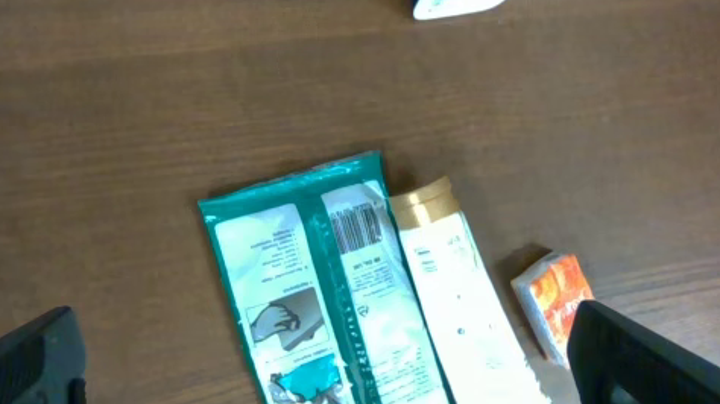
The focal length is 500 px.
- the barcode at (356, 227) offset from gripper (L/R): 1.9 centimetres to the right
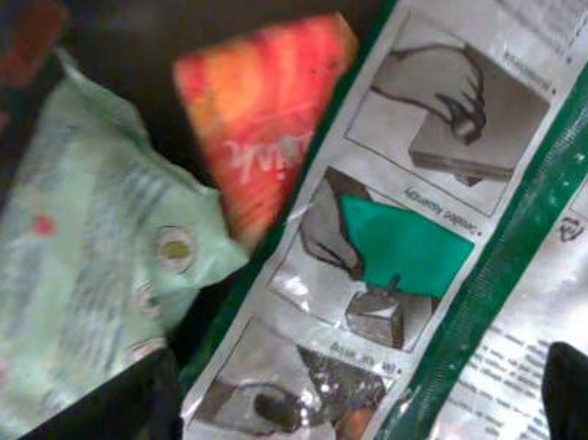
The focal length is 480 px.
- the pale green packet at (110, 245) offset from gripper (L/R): 6.4 centimetres to the left
